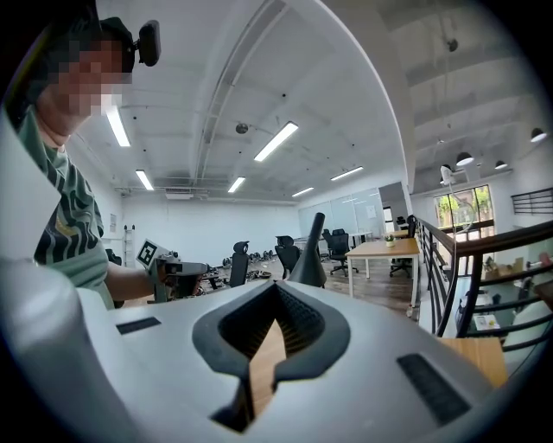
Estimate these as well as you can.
### what depth is point x=313, y=178 at
(Unit: metres) No need to be exact. Digits only.
6.4

### Need depth of point x=297, y=222 from the camera. (Unit: metres) No need to be exact. Digits only.
7.3

### I'd like to know the distance between point x=288, y=187 and point x=313, y=178. (Unit: metres) No need to be exact. Digits only.
1.4

### Could you work out the distance between point x=244, y=119 and point x=253, y=221? (Unit: metres) No need to be exact. Digits only.
4.3

### Which sits in front relative to the camera, point x=244, y=119 or point x=274, y=176?
point x=244, y=119

### What's the length of the vector from point x=261, y=190 to point x=274, y=176? (Unit: metres) No need to be exact. Digits only.
0.9

### please estimate depth for point x=288, y=187
(Unit: metres) No need to be exact. Digits only.
6.8

### I'd like the distance from the camera to point x=261, y=190. (Unit: metres) No need to be exact. Digits only.
6.0

